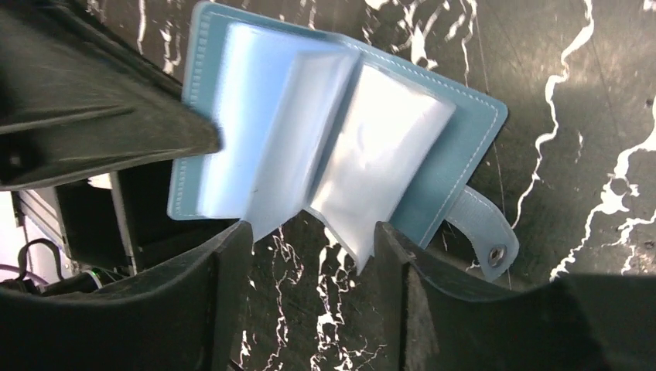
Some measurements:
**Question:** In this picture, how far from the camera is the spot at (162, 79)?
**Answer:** Approximately 13.5 cm

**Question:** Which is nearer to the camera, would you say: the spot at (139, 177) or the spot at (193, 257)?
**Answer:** The spot at (193, 257)

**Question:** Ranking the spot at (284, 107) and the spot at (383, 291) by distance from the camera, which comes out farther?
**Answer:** The spot at (284, 107)

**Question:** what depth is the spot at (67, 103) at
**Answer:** Approximately 12.2 cm

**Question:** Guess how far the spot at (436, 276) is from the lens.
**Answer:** Approximately 8.3 cm

